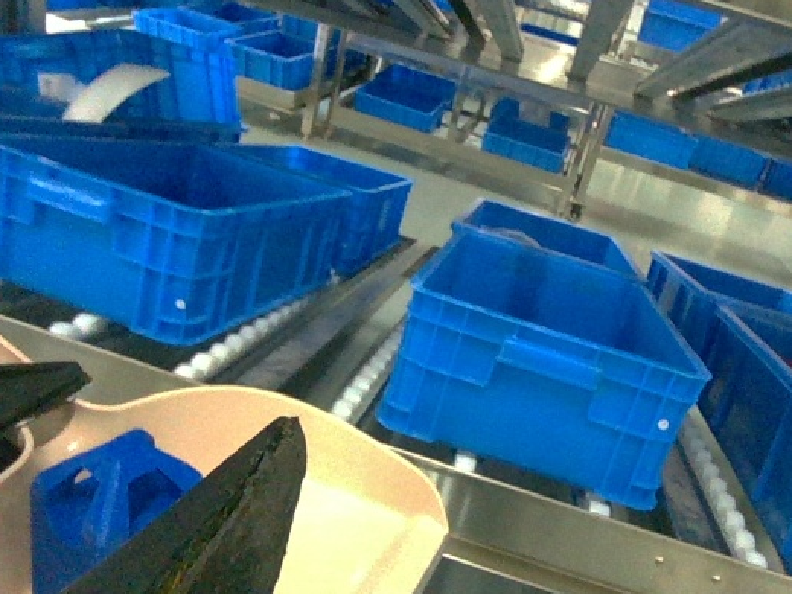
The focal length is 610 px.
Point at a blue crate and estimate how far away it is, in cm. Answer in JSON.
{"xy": [542, 363], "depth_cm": 58.9}
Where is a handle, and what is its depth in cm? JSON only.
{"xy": [95, 207], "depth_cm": 64.1}
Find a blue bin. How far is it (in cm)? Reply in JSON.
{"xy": [67, 515], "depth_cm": 20.9}
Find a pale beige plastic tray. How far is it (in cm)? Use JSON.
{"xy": [369, 523], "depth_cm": 31.8}
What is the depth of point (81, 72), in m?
1.08
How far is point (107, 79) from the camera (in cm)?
101.2
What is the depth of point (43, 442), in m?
0.25
